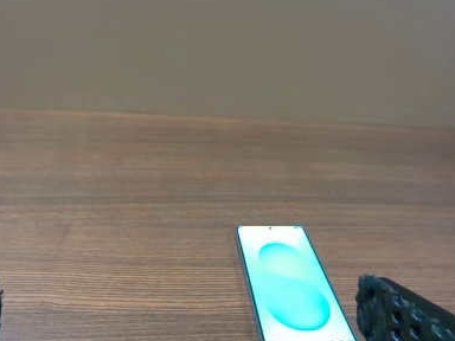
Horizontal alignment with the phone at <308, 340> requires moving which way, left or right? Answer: I'd say right.
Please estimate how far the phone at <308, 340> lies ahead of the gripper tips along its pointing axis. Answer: Looks like 12.1 centimetres.
